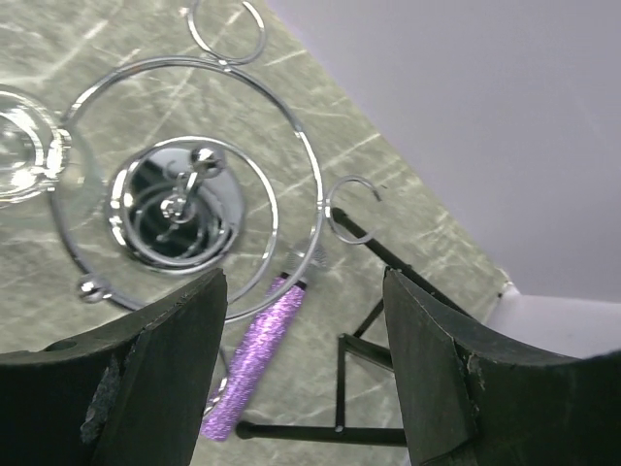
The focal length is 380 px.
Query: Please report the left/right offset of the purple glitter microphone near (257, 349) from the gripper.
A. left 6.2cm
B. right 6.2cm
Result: A
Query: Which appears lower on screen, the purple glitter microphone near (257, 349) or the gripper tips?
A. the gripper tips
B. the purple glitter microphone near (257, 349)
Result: B
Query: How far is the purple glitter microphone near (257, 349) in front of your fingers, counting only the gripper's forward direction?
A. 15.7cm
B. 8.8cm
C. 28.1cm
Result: B
